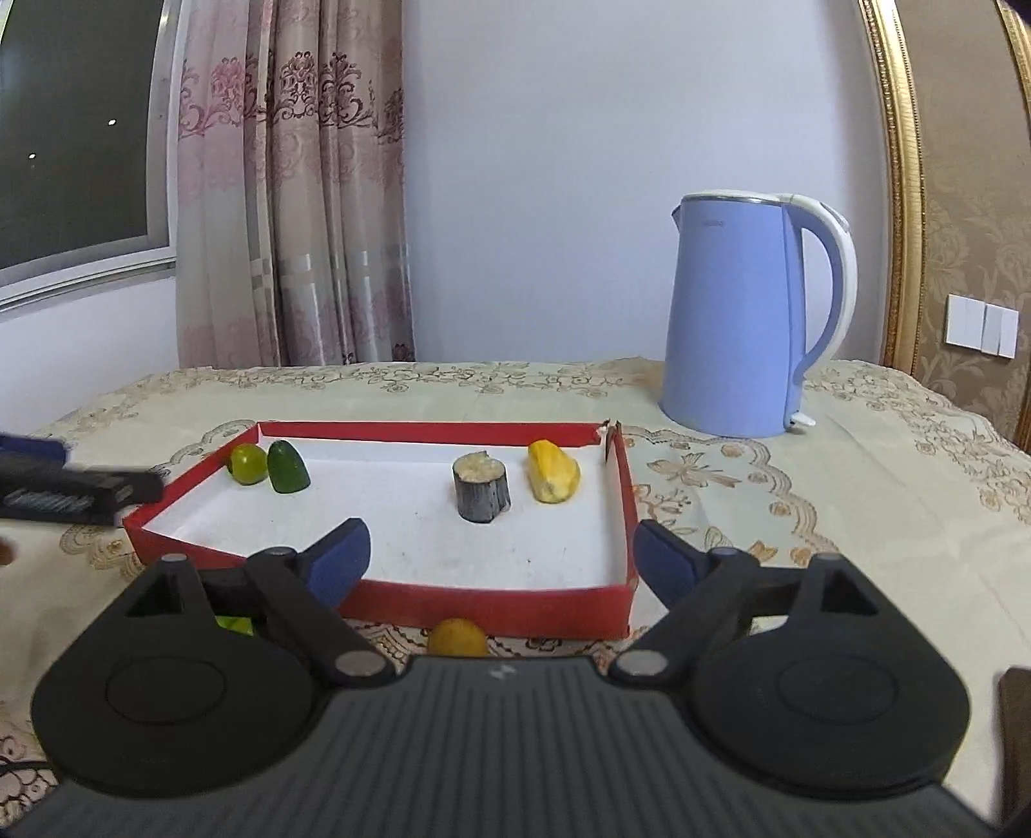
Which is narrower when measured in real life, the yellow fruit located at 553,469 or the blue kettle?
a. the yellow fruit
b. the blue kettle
a
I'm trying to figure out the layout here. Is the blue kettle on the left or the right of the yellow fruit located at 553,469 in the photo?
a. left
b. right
b
